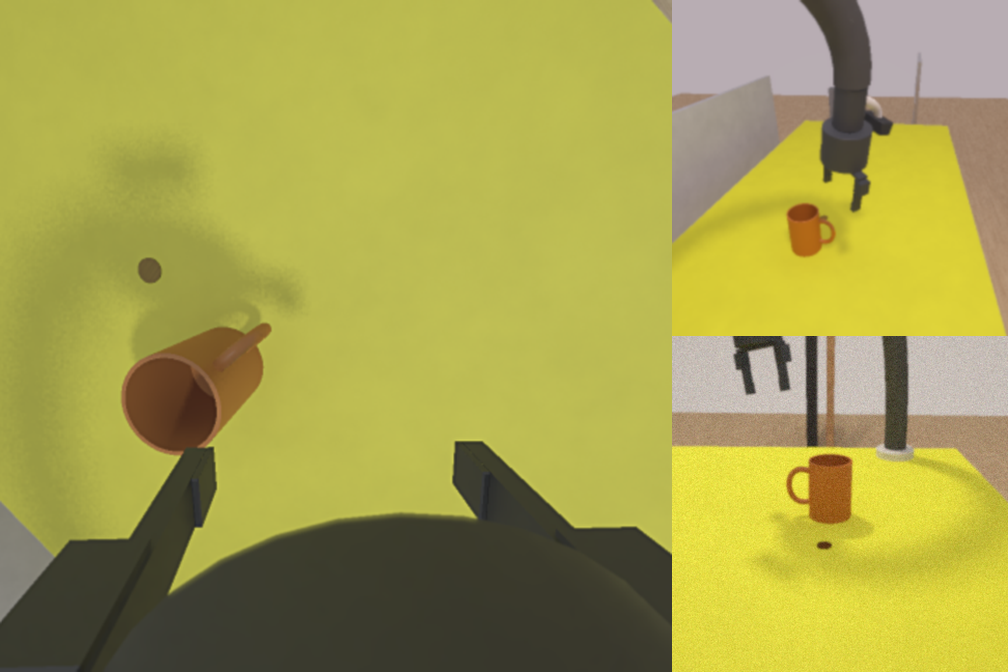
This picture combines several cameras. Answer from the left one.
When you look at this photo, can you tell me which of the two, the surface at (x=66, y=440) or the surface at (x=664, y=103), is positioned farther away from the camera that took it? surface at (x=66, y=440)
Measure the coin at (x=149, y=270) to the mug at (x=183, y=397), straight line. Give it in cm. Round it. Digits only. 12
Find which of the surface at (x=141, y=364) and the mug at (x=183, y=397) lies farther from the camera. mug at (x=183, y=397)
Is the surface at (x=654, y=63) nearer than 10 centimeters to the camera or not? (Y/N) N
What's the distance to the coin at (x=149, y=270) from the camera position in cm? Round it. Digits only. 31
What's the camera's distance to the surface at (x=3, y=401) in cm? Round it. Digits only. 35
What depth would a depth sensor at the camera report for the surface at (x=515, y=152) in cm? Round it. Digits only. 27
distance camera the surface at (x=83, y=122)
Give it in cm. Round it. Digits only. 29
